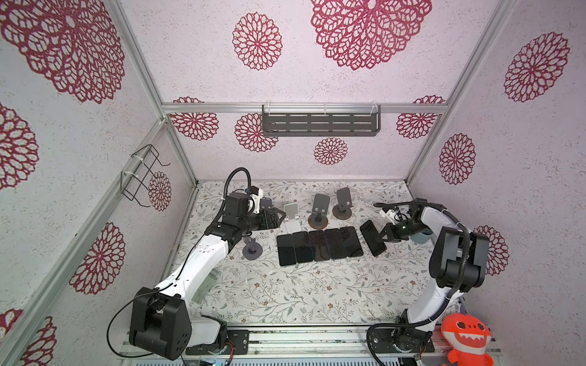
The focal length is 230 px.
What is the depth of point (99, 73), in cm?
66.1
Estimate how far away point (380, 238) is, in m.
0.923
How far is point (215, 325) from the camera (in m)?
0.632
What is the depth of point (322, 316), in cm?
80.8
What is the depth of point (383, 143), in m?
1.118
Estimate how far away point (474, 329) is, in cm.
70.1
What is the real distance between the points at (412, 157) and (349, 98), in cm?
49.1
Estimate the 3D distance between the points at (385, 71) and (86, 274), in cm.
117.0
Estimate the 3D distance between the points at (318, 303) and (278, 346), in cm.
19.8
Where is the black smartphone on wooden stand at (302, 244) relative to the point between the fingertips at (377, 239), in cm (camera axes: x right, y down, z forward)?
-30.6, 3.2, 6.0
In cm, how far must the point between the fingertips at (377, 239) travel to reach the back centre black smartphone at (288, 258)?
37.6
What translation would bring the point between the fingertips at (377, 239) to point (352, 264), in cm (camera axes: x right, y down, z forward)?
-10.4, 10.5, 0.3
